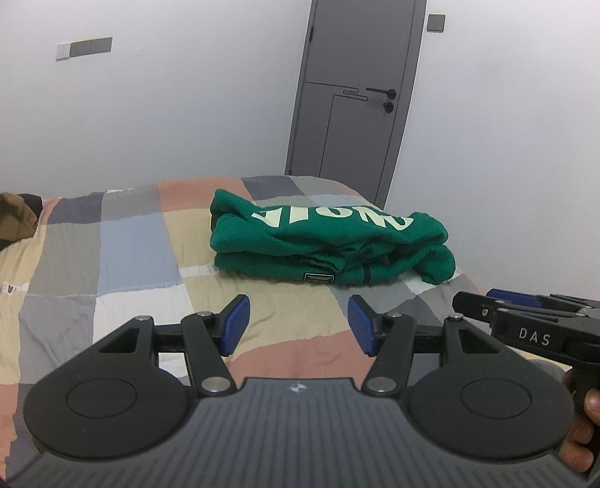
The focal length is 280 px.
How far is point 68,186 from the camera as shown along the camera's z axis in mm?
1249

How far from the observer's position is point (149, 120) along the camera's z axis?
1.39m

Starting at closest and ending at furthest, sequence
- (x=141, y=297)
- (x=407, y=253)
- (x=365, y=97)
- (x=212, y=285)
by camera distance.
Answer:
(x=141, y=297)
(x=212, y=285)
(x=407, y=253)
(x=365, y=97)

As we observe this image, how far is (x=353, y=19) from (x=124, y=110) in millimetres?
1446

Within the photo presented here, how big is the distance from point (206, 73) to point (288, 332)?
5.381ft

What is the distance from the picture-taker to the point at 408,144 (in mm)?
1170

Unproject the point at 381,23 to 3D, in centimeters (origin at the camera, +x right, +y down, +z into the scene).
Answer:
(42.5, -112.3, 110.7)

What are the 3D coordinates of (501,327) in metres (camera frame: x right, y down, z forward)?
(0.120, 0.054, 0.129)

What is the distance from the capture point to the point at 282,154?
2023mm

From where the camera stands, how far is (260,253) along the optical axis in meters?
0.47

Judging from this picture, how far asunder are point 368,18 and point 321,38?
434mm

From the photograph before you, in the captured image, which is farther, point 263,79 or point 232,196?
point 263,79

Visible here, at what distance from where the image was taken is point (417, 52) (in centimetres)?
99.6

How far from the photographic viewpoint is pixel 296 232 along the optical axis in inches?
19.01

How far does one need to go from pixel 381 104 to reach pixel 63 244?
1.41 m

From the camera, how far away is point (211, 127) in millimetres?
1635

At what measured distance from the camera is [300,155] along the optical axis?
6.336ft

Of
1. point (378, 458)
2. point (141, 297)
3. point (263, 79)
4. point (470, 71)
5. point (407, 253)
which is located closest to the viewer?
point (378, 458)

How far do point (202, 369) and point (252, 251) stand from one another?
1.334 feet

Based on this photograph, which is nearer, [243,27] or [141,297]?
[141,297]

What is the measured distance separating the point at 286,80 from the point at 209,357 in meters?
2.01

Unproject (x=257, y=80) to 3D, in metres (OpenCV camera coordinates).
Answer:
(-0.293, -1.036, 1.630)
